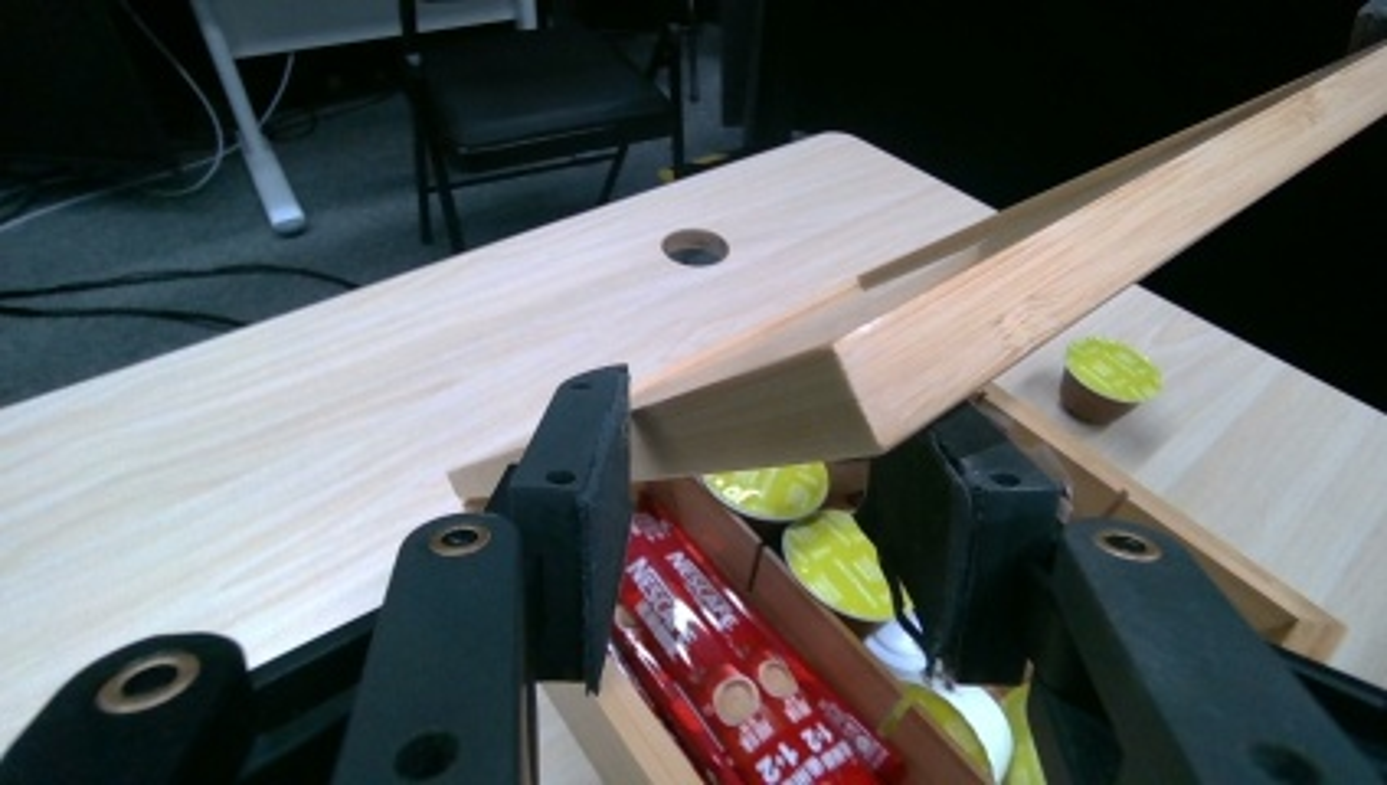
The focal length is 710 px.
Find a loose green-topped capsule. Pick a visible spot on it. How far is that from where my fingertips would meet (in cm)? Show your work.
Where the fingertips would meet: at (753, 439), depth ≈ 11.4 cm
Loose green-topped capsule: at (1117, 374), depth ≈ 39.8 cm
Forward = object depth - fingertip depth = 39.8 - 11.4 = 28.4 cm
Right of the fingertips ≈ 22.9 cm
Down from the fingertips ≈ -1.8 cm
Total distance = √(forward² + right² + down²) = √(28.4² + 22.9² + (-1.8)²) = 36.5 cm
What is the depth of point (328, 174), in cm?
175.1
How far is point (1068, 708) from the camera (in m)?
0.067
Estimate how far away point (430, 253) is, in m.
1.544
